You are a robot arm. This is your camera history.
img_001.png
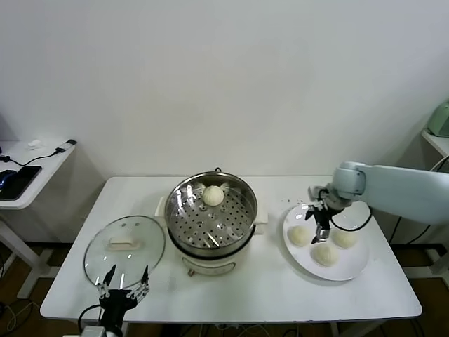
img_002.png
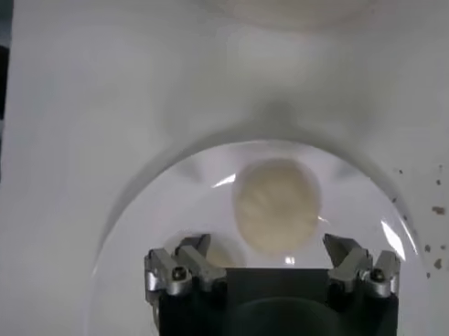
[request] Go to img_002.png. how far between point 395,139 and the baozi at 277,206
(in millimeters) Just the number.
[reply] 147
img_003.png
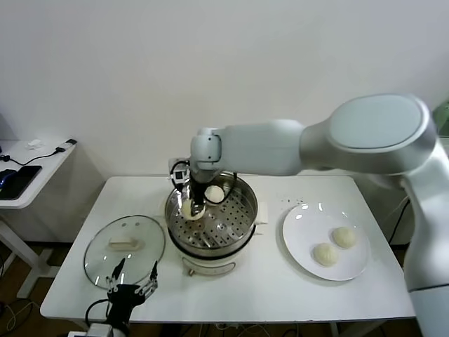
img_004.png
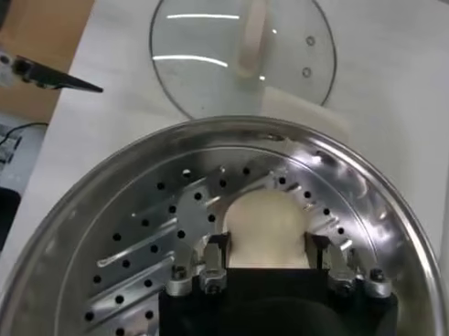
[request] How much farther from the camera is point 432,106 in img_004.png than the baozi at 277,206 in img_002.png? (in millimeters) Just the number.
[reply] 176
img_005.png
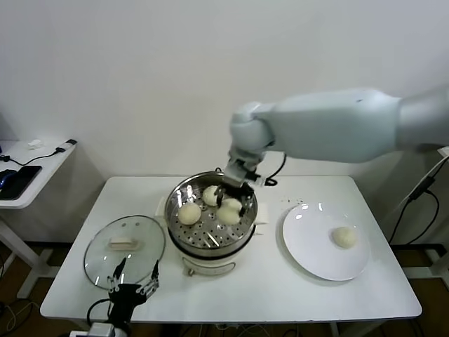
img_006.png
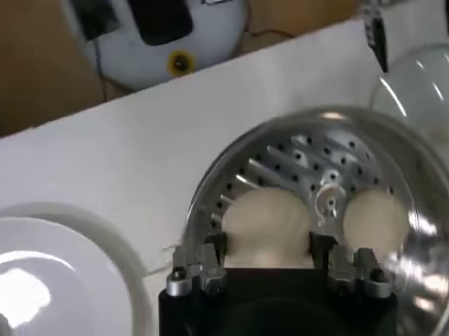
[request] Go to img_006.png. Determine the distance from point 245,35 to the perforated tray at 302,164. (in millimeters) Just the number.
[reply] 991
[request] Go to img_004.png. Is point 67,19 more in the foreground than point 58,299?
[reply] no
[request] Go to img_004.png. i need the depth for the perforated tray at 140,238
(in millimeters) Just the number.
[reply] 262
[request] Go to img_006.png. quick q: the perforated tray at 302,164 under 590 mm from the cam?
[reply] yes
